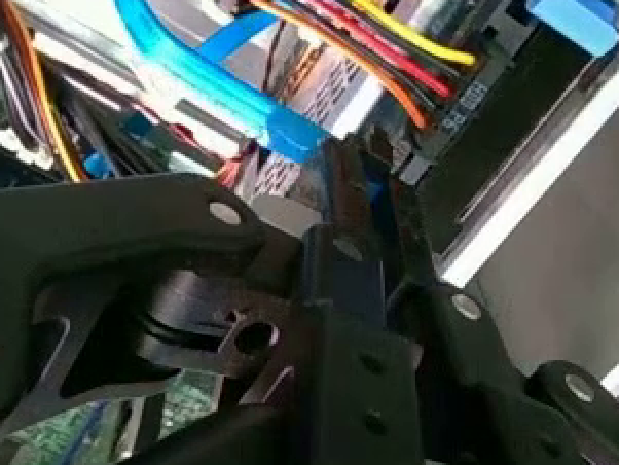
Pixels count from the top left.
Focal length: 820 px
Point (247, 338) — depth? 11.2 cm
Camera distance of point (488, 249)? 17.6 cm
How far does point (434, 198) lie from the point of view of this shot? 17.2 cm
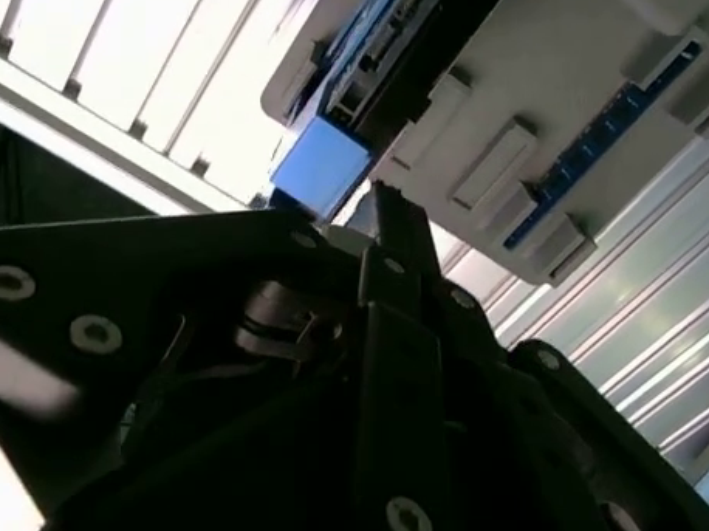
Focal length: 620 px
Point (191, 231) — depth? 10.7 cm
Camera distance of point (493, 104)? 32.6 cm
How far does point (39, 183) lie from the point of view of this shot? 122.3 cm
